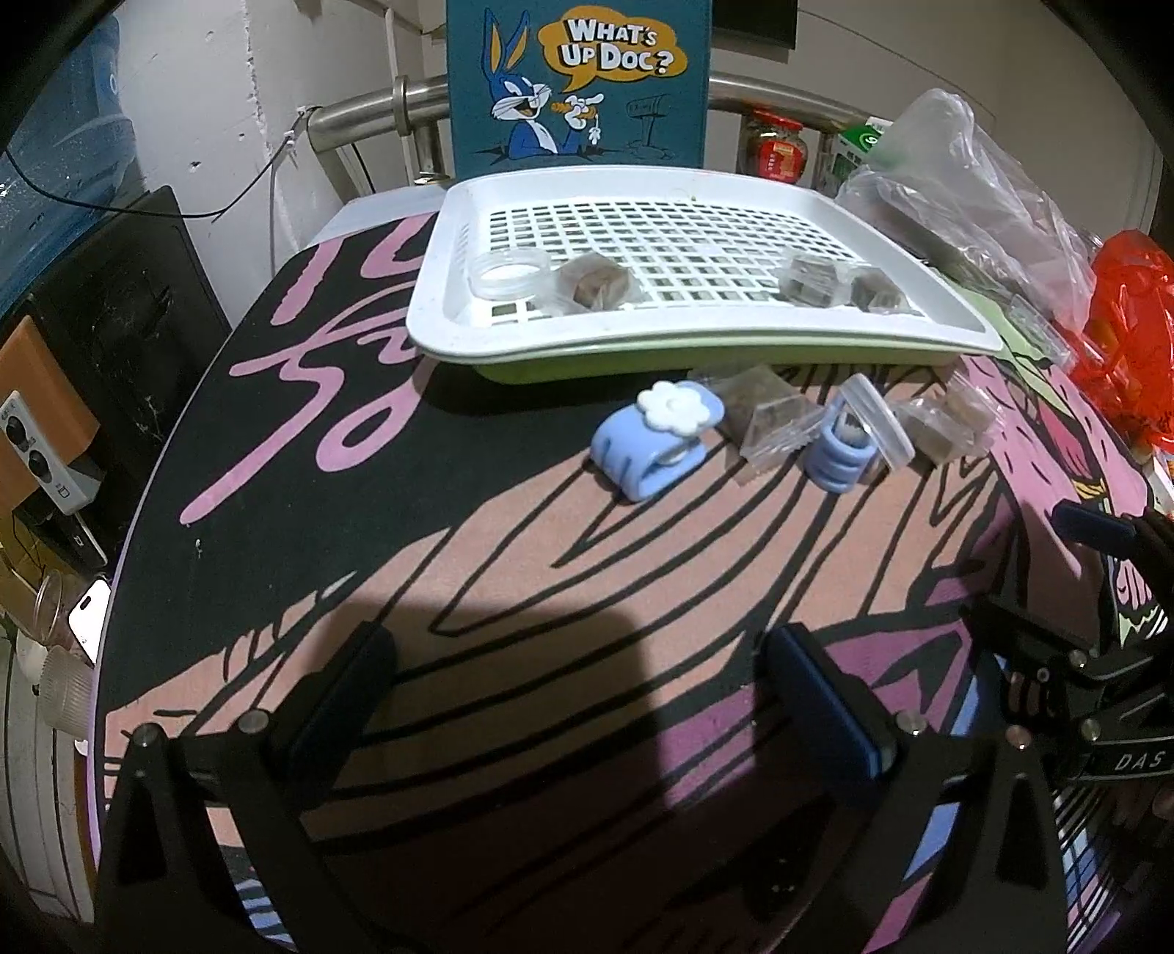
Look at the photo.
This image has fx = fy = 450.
will need to grip the white flower seen at (x=674, y=409), how wide is it
In meters, please.
0.023 meters
Measure the white flower seen at (x=674, y=409) to the white slotted tray seen at (x=703, y=240), straight line. In meters, please.
0.188 meters
Camera-to-white flower seen at (x=674, y=409) range in meters?
0.131 meters
